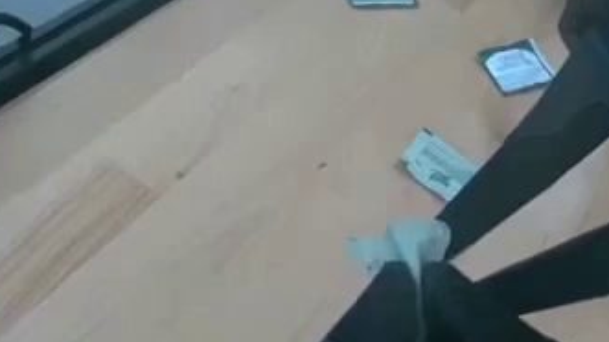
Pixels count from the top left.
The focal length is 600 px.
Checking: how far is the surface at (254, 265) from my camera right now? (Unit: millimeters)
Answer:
287
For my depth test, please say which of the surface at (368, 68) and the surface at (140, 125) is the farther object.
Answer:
surface at (368, 68)
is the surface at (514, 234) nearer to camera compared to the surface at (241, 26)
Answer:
Yes
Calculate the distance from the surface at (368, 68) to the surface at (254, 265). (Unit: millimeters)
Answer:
159
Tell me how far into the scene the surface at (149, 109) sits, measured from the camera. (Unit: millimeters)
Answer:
331
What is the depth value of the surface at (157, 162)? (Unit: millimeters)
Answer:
312
